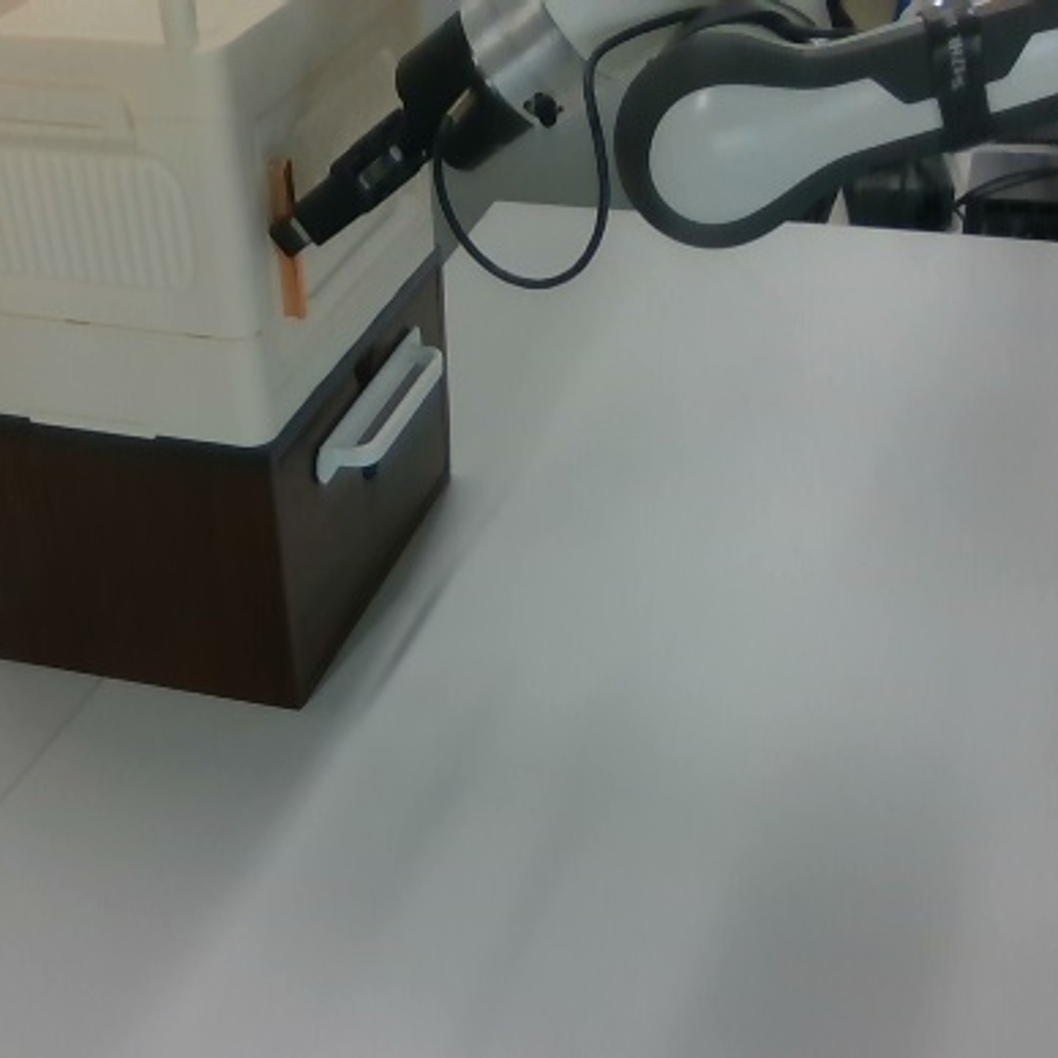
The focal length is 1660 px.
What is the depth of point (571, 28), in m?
0.870
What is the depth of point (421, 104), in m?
0.928
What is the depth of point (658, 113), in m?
0.805
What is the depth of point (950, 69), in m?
0.767
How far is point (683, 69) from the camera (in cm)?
79.9
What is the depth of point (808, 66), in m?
0.782
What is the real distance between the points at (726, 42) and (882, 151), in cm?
9.3
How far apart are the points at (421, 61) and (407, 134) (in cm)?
4.0
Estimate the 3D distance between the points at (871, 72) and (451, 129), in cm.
24.7
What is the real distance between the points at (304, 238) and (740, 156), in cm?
30.5
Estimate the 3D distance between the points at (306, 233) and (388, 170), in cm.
7.9
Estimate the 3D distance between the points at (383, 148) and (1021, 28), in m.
0.347
